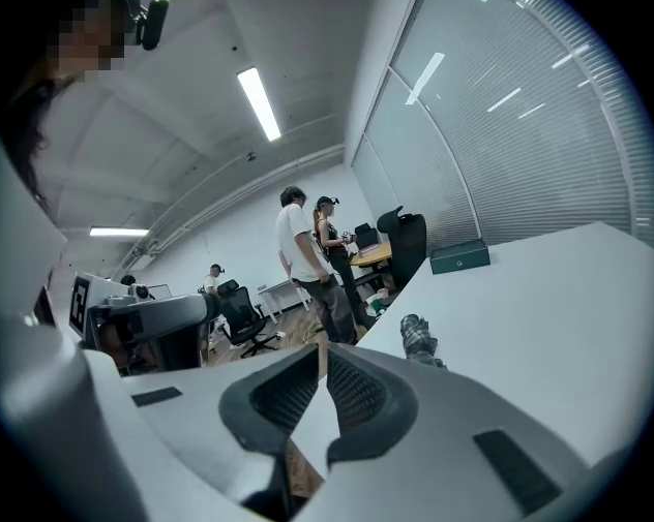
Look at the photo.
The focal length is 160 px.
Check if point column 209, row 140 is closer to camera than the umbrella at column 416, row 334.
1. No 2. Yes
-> 1
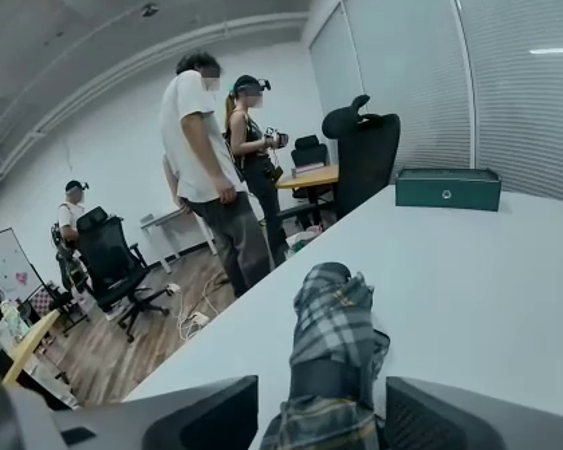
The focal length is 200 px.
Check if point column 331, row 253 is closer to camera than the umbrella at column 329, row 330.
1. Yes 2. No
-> 2
